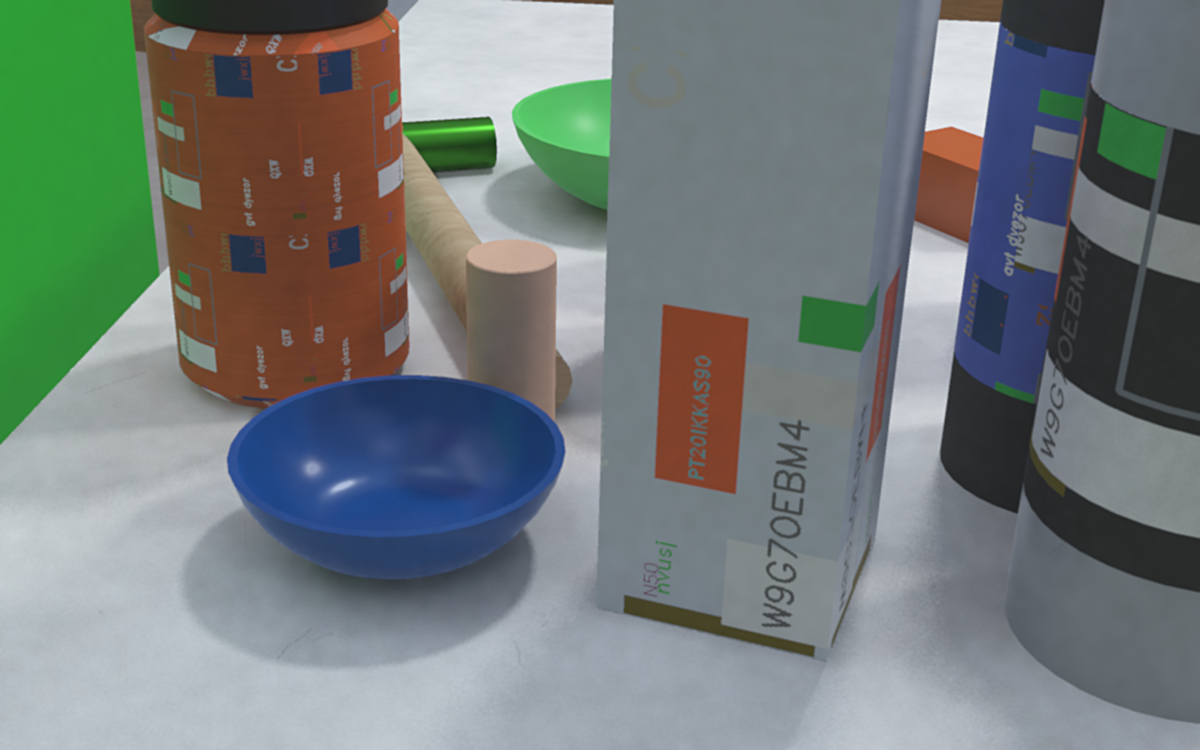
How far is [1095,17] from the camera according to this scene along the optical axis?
422 mm

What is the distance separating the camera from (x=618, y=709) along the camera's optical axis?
39.7 cm

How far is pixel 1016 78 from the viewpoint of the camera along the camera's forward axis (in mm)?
448

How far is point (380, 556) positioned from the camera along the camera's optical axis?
0.417m

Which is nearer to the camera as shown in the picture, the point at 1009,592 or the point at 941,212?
the point at 1009,592

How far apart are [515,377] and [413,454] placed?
0.137 ft

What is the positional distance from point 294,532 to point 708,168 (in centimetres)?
15.3

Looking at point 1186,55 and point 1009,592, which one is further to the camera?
point 1009,592

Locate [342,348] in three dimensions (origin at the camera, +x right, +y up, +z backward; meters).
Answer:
(-0.091, 0.009, -0.536)

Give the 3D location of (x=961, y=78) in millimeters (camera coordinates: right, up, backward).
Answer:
(236, 194, -990)

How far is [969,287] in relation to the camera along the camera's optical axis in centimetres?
48.8

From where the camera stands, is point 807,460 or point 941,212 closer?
point 807,460

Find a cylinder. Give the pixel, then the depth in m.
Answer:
(513,319), 0.488 m

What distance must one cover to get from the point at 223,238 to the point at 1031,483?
0.274 m

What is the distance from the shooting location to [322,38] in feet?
1.611

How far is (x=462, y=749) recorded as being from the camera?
381 mm

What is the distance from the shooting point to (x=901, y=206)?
400 mm

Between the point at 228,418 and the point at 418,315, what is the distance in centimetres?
11.0
